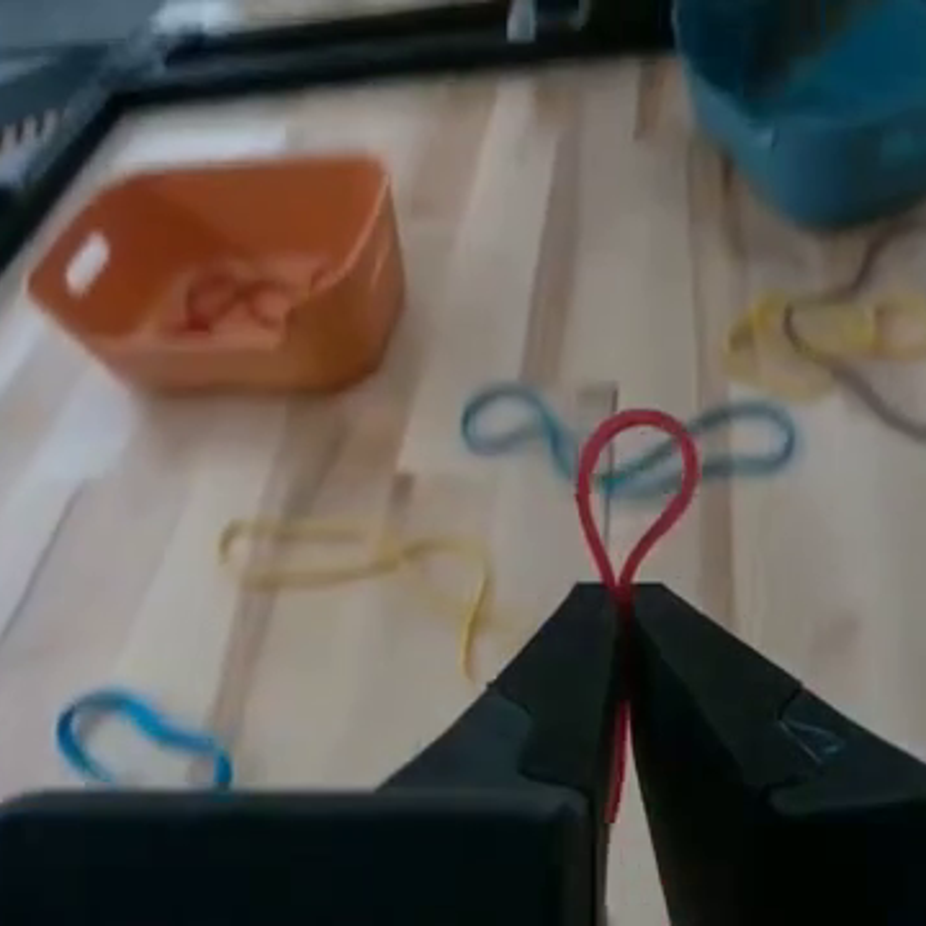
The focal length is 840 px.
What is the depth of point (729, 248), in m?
0.389
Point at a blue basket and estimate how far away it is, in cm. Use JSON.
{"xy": [837, 129], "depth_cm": 33.8}
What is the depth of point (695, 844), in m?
0.073
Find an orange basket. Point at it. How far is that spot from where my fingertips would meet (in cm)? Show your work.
Where the fingertips would meet: at (622, 616), depth ≈ 11.0 cm
Orange basket: at (219, 279), depth ≈ 42.5 cm
Forward = object depth - fingertip depth = 42.5 - 11.0 = 31.5 cm
Right of the fingertips ≈ -17.7 cm
Down from the fingertips ≈ -11.7 cm
Straight-line distance = √(forward² + right² + down²) = √(31.5² + (-17.7)² + (-11.7)²) = 38.0 cm
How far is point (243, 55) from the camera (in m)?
0.579
